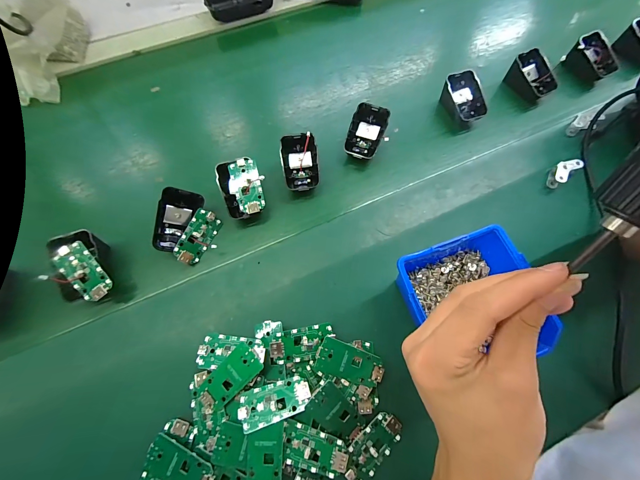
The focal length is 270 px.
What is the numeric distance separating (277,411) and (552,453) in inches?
9.87

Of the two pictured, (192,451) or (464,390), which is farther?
(192,451)

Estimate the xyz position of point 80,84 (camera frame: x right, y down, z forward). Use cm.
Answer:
(-36.3, -23.6, 41.4)

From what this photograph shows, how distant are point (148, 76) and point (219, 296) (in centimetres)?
36.8

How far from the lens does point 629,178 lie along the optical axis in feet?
0.386

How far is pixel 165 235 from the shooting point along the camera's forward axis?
0.310m

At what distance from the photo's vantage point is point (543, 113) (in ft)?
1.311

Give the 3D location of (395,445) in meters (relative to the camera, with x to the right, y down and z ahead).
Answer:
(0.070, 0.190, 0.254)

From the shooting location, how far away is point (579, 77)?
0.424 metres

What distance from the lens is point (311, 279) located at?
0.306 m

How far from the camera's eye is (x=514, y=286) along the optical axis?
0.471 feet

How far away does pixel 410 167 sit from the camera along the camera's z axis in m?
0.368

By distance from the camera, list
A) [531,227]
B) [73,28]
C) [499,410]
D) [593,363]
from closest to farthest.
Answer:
1. [499,410]
2. [593,363]
3. [531,227]
4. [73,28]

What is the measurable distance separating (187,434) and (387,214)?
304 mm

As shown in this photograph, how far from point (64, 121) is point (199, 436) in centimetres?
46.6

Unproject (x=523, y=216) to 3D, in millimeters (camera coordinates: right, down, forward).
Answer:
(253, -29, 341)

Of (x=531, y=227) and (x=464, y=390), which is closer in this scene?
(x=464, y=390)

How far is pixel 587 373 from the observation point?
11.08 inches

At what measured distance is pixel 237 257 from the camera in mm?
312

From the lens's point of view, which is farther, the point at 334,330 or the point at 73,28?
the point at 73,28

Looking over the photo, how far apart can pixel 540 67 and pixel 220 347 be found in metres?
0.573

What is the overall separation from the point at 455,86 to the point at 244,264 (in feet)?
1.234

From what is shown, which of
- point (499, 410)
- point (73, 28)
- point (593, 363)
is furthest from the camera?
point (73, 28)
